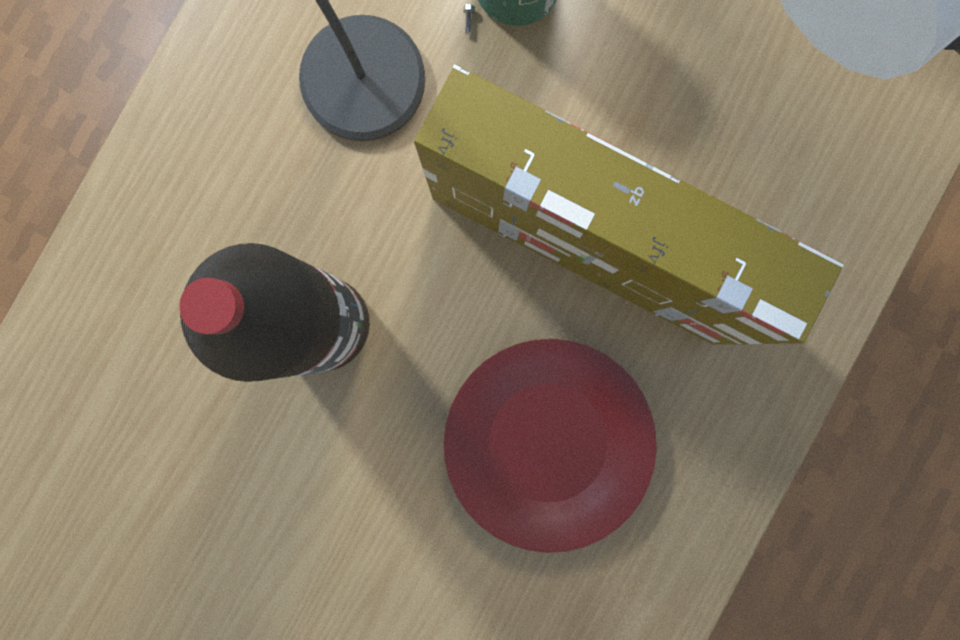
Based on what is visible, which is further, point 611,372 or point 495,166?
point 611,372

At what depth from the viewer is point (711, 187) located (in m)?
0.746

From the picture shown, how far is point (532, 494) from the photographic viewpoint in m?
0.732

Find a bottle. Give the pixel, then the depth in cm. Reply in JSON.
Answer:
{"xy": [270, 315], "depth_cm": 47.1}

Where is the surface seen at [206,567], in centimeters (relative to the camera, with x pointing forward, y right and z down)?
(73.4, -24.9, 22.5)

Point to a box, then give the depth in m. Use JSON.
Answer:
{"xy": [618, 219], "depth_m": 0.533}

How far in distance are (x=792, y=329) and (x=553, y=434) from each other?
26.5 cm

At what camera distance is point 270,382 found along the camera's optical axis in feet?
2.428

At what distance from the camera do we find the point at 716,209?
0.534m

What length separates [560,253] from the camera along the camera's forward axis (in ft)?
2.217

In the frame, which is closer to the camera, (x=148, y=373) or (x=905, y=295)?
(x=148, y=373)

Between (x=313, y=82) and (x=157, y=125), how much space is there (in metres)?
0.153

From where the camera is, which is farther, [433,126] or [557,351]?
[557,351]

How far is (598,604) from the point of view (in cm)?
73.3

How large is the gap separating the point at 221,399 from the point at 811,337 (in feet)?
1.786

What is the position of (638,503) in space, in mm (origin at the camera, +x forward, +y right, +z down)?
(714, 140, 162)

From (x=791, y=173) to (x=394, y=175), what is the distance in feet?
1.205

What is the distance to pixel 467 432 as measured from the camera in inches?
28.55

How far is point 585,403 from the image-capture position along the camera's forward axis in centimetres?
73.5
